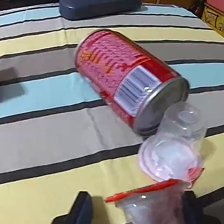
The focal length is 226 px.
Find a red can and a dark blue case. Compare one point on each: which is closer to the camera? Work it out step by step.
Red can: pixel (127, 77), depth ≈ 13.6 cm
Dark blue case: pixel (100, 3), depth ≈ 28.4 cm
Depths: 13.6 < 28.4
Answer: red can
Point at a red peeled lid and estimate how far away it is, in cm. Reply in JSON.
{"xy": [160, 186], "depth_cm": 10.6}
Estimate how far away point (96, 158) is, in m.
0.145
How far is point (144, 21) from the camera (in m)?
0.309
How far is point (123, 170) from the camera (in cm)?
14.3
